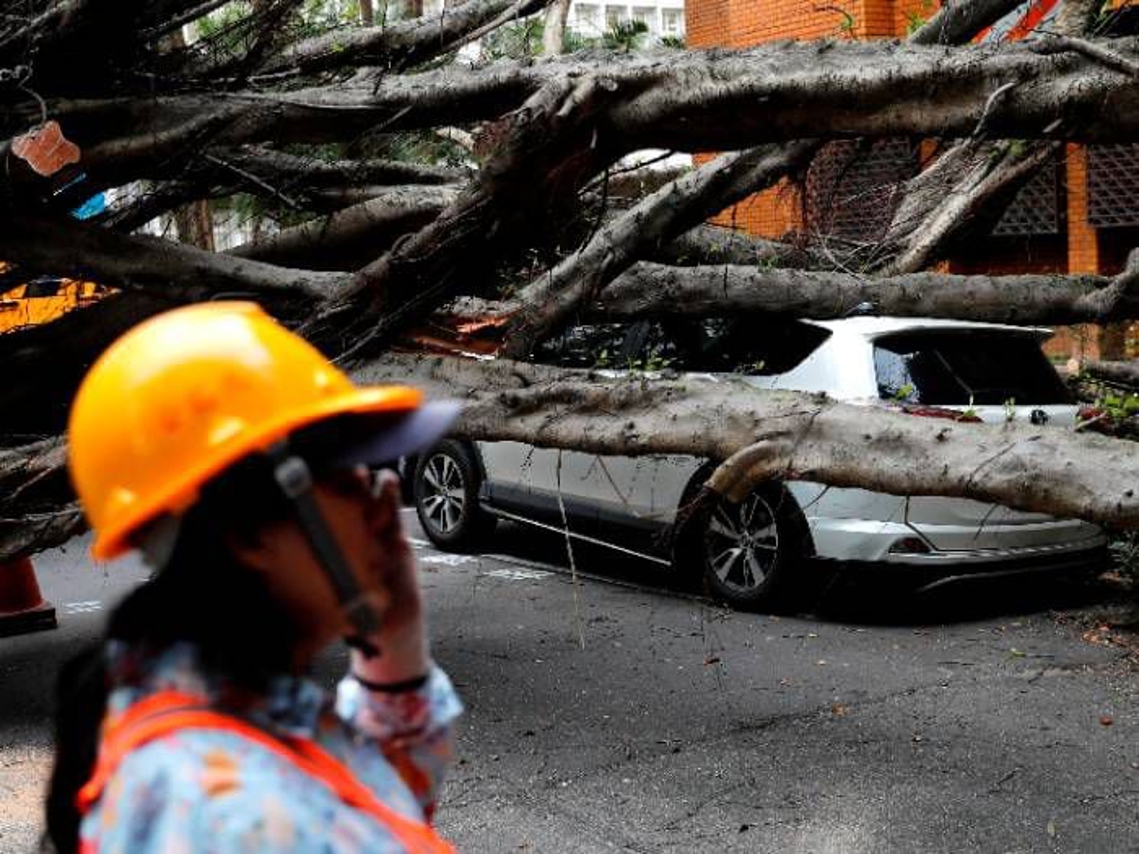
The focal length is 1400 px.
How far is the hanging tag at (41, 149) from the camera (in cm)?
652.0
